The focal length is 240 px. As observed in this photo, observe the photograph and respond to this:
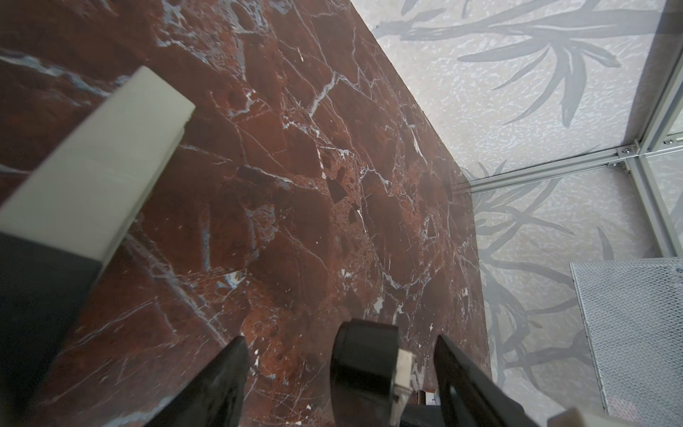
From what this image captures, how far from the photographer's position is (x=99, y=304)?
10.5 centimetres

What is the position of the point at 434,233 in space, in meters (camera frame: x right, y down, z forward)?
(0.177, 0.037, 0.451)

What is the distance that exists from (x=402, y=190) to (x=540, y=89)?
1.265ft

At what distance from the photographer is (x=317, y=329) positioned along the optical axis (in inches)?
7.79

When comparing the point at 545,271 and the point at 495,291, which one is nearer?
the point at 545,271

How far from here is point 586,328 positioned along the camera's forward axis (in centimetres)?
49.9

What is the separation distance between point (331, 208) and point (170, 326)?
0.487ft

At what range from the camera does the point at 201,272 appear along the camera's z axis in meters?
0.138

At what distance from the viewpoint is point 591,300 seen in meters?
0.539

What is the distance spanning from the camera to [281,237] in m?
0.185

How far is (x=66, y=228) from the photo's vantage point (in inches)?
2.57

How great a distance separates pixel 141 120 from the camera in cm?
9.3

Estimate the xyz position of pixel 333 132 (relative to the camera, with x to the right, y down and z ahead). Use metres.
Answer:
(-0.008, -0.080, 0.256)

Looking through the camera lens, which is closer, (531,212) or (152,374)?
(152,374)

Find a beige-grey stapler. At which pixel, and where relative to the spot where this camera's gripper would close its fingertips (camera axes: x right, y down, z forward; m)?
(93, 166), offset (-0.077, -0.064, -0.019)

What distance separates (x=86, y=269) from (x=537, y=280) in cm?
87.1

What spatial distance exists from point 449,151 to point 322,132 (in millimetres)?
558

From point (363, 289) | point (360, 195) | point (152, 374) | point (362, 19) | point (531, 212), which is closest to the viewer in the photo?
point (152, 374)
